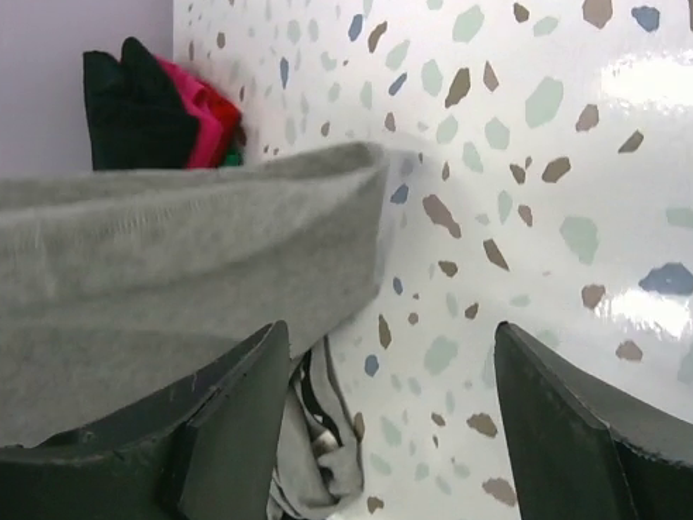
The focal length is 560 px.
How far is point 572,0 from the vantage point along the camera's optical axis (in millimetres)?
201

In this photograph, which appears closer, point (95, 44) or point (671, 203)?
point (671, 203)

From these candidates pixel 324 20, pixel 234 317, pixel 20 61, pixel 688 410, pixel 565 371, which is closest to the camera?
pixel 565 371

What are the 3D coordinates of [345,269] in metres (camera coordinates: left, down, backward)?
(0.000, 0.006, -0.307)

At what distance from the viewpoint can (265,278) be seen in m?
0.283

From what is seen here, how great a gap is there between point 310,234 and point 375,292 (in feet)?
0.206

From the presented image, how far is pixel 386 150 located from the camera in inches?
11.83

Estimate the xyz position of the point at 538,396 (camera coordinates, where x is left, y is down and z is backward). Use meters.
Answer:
(-0.037, 0.026, -0.104)

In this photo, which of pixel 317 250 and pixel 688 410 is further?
pixel 317 250

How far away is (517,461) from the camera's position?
12.1 centimetres

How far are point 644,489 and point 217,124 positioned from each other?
0.410 meters

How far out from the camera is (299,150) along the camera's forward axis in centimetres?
38.3

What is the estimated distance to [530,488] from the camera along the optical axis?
4.32 inches

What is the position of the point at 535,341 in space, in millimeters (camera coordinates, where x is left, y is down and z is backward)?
(-44, 19, -124)

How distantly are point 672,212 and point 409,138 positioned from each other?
143 millimetres

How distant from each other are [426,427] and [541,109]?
0.558ft

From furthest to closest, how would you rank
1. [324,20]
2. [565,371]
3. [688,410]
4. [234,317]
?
[324,20] → [234,317] → [688,410] → [565,371]

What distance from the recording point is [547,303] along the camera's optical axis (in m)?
0.220

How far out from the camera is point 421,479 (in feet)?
0.972

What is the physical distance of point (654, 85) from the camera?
0.177 meters

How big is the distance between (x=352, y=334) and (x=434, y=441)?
0.087m
